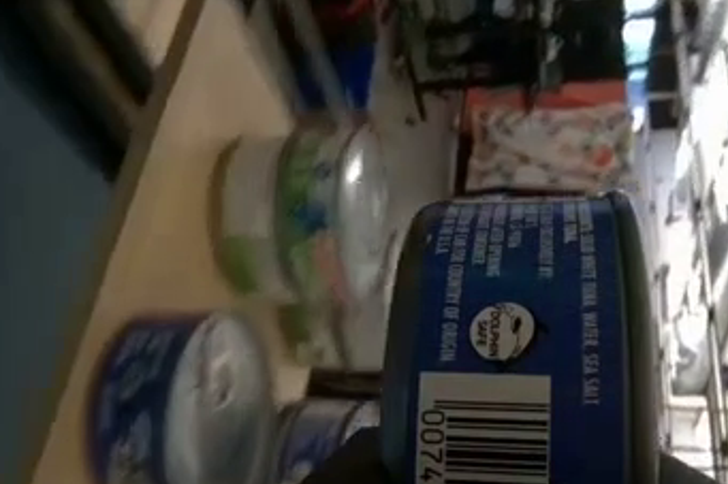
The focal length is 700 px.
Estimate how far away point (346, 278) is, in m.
0.320
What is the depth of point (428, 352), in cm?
8.6
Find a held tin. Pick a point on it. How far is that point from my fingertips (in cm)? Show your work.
Where the fingertips would meet: pixel (487, 450), depth ≈ 10.9 cm
Held tin: pixel (526, 414), depth ≈ 8.2 cm
Ahead = object depth - fingertip depth = 8.2 - 10.9 = -2.7 cm
Right of the fingertips ≈ 0.2 cm
Down from the fingertips ≈ -0.9 cm
Total distance = sqrt(ahead^2 + right^2 + down^2) = sqrt((-2.7)^2 + 0.2^2 + (-0.9)^2) = 2.9 cm
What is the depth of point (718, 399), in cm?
481.5
